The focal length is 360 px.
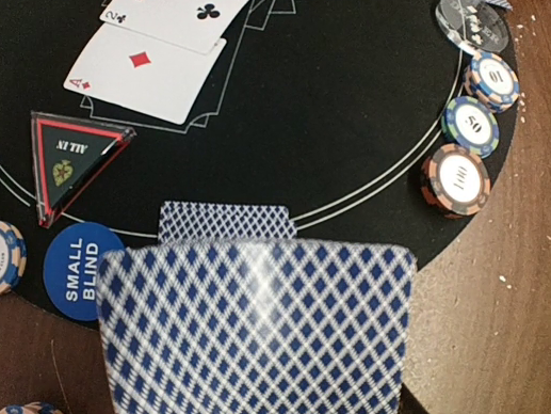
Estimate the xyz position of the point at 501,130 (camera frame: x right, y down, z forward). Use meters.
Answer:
(0.148, -0.049, 0.199)

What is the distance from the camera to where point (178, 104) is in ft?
0.604

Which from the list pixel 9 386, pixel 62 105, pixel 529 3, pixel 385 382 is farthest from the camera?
pixel 529 3

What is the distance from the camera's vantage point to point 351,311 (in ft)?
0.201

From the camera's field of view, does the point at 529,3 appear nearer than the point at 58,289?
No

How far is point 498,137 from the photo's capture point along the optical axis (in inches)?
7.45

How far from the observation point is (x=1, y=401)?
0.457ft

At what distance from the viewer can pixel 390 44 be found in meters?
0.206

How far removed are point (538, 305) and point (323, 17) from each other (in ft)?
0.749

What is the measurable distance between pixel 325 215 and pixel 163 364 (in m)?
0.131

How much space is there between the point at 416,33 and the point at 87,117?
8.45 inches

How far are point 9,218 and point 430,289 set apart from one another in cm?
23.2

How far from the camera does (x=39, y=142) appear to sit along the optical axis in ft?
0.553

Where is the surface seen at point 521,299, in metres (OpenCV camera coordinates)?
(0.147, 0.056, 0.175)

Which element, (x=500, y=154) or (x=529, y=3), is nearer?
(x=500, y=154)

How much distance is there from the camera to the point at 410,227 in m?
0.178

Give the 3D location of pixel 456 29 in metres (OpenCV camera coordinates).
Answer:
(0.129, -0.126, 0.212)

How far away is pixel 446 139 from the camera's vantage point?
0.192m

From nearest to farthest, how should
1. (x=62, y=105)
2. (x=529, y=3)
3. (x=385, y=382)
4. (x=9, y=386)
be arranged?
(x=385, y=382) < (x=9, y=386) < (x=62, y=105) < (x=529, y=3)

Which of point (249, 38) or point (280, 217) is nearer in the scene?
point (280, 217)

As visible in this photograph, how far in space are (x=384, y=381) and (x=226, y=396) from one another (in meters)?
0.031

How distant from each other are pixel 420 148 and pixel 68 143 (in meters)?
0.195

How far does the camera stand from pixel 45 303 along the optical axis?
154 mm
